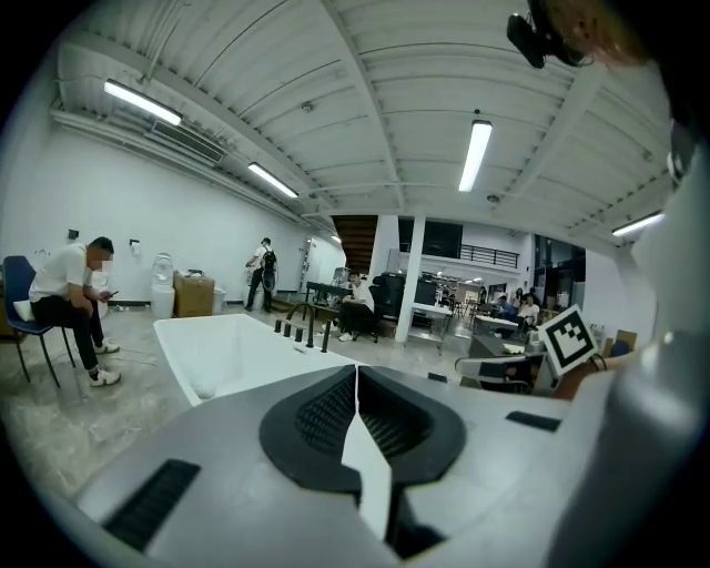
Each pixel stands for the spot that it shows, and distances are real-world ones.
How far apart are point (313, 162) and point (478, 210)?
3.345 metres

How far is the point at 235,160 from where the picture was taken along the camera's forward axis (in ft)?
7.814

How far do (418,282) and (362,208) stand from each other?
2153 mm

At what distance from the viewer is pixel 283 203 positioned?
13.818 ft

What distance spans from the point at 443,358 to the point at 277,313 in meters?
3.579

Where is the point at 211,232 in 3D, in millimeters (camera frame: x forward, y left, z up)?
(2798, 2992, 1076)

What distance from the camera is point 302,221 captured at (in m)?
4.720

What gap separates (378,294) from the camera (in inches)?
135.32

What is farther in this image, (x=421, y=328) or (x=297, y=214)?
(x=297, y=214)

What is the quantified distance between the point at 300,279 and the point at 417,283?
3.859 meters

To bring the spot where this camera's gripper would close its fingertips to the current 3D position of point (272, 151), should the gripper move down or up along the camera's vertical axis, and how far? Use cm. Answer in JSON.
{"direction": "up", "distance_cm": 214.4}

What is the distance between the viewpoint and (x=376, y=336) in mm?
3094

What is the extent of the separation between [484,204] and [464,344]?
3.130m

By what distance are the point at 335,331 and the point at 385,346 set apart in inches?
39.49

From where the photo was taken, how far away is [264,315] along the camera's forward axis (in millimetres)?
3383

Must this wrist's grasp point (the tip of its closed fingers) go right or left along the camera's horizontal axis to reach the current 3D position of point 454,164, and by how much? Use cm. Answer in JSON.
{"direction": "right", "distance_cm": 146.5}

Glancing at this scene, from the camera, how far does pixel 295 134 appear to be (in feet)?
6.085

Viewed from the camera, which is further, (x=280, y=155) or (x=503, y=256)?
(x=503, y=256)

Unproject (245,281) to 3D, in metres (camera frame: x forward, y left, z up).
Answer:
(3.816, 2.755, 0.063)

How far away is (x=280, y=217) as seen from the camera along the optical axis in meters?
4.469

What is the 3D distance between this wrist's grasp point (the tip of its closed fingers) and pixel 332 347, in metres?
2.533

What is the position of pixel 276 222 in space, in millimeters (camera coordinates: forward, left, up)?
(4392, 2223, 1758)

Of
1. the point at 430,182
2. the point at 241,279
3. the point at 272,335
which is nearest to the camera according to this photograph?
the point at 272,335

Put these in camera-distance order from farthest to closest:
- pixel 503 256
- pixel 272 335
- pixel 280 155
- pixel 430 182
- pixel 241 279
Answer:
pixel 503 256 → pixel 241 279 → pixel 430 182 → pixel 280 155 → pixel 272 335

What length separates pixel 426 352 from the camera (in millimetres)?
2788

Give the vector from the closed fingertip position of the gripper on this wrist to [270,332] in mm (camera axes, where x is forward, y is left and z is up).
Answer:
(994, 613, -296)

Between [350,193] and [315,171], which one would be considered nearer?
[315,171]
